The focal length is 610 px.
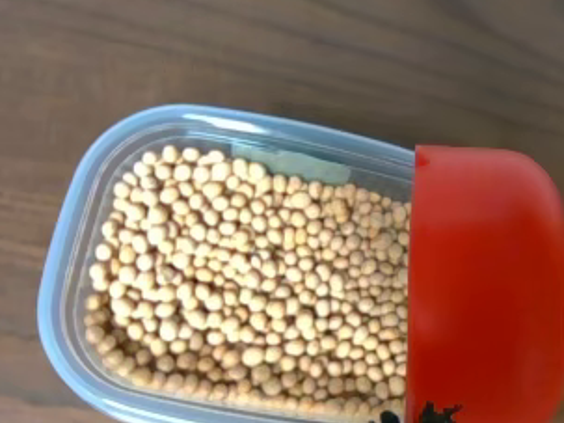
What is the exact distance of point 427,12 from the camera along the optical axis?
1.127ft

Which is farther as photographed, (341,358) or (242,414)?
(341,358)

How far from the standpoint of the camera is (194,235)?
0.795 ft

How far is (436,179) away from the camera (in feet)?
0.35

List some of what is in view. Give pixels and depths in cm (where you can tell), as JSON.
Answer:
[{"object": "red scoop", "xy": [488, 313], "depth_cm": 9.7}, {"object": "clear tub", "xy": [54, 297]}]

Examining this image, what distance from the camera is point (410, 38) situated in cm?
33.8

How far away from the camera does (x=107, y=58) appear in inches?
12.78

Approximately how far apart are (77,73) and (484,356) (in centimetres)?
27.6

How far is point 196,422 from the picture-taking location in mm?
201

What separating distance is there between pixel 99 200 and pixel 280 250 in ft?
0.23

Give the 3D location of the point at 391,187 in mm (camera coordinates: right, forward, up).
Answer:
(46, 250, 10)

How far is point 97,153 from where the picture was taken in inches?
9.10

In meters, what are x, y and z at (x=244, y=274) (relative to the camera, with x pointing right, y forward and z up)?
(-0.014, 0.245, -0.025)

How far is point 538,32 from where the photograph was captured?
1.130 ft

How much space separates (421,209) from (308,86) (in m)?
0.23

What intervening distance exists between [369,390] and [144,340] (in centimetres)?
8.8

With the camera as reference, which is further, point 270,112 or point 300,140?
point 270,112

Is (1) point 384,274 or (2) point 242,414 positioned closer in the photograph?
(2) point 242,414
